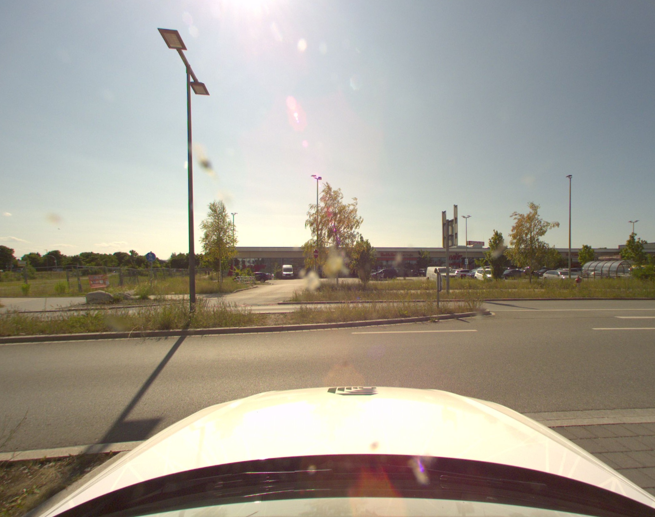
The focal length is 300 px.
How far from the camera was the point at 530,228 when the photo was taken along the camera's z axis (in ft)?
70.2

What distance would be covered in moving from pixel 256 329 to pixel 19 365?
13.0 ft

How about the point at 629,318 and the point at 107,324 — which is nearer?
the point at 107,324

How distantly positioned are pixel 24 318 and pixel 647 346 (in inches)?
555

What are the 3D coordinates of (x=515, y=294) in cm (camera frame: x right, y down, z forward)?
(965, 181, 1457)

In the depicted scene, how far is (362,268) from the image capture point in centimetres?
2766

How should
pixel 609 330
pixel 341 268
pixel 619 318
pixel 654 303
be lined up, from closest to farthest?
pixel 609 330, pixel 619 318, pixel 654 303, pixel 341 268

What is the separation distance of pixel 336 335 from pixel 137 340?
4409 mm

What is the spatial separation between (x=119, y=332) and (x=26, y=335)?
2.03 metres

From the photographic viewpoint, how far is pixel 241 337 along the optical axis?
6721 mm

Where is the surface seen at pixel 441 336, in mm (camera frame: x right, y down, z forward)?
(2584, 1733, 6487)

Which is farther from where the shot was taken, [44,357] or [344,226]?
[344,226]

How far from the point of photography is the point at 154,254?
2012 centimetres

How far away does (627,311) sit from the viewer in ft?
30.6

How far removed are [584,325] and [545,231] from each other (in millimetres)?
17265

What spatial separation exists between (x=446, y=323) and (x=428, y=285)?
1250 cm

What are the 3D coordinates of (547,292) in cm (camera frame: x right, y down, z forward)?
(1145, 175, 1463)

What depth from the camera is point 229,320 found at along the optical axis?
801cm

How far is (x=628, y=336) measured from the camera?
19.9ft

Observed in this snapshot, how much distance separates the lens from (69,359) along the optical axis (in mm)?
5570

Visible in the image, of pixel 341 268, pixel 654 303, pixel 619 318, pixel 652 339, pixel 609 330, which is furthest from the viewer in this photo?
pixel 341 268

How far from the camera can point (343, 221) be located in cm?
2205

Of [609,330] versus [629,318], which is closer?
[609,330]
